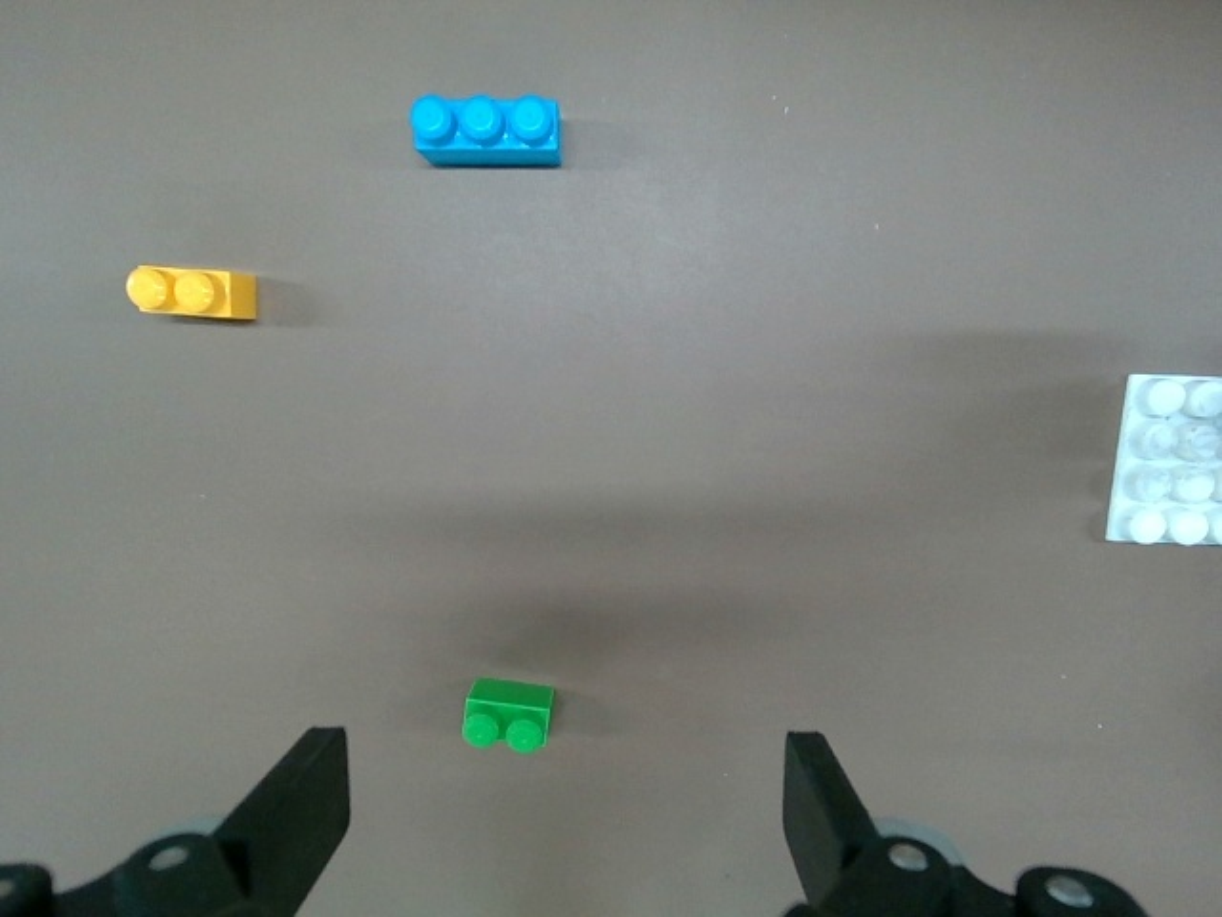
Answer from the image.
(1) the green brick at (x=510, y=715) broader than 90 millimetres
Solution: No
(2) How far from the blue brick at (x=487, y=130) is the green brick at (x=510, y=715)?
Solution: Approx. 401 millimetres
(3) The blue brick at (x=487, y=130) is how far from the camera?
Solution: Approx. 467 millimetres
